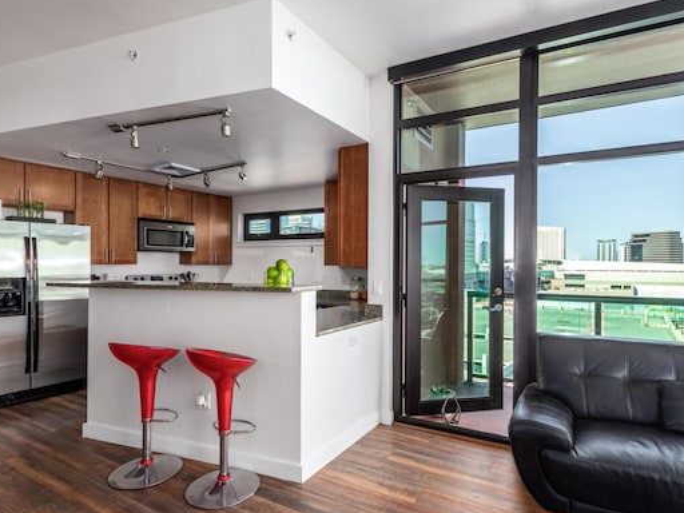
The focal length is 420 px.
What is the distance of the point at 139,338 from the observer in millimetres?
3159

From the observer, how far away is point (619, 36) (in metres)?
2.70

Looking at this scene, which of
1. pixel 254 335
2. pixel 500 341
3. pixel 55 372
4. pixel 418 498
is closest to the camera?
pixel 418 498

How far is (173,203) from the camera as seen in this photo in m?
5.58

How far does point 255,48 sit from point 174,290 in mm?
1670

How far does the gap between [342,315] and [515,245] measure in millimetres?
1445

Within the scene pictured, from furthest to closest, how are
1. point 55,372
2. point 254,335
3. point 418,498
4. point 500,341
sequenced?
point 55,372 > point 500,341 > point 254,335 > point 418,498

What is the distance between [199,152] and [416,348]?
104 inches

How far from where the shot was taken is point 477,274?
10.9ft

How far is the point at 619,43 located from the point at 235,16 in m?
2.50

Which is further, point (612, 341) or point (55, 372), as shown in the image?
point (55, 372)

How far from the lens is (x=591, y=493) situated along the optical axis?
1.89m

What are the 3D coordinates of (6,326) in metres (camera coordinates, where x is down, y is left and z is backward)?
(0.64, 3.04, -3.95)

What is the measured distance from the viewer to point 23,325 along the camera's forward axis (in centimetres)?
405

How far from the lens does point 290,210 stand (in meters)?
5.77

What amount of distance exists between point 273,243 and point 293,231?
0.37 meters

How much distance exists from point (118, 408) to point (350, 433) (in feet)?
5.73

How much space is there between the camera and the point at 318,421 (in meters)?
2.70

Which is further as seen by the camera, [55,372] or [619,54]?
[55,372]

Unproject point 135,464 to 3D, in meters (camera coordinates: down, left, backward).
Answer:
(1.35, 1.33, -2.76)

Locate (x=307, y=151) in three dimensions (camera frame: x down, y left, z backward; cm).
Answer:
(-96, 30, -387)

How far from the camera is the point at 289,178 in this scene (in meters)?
5.05
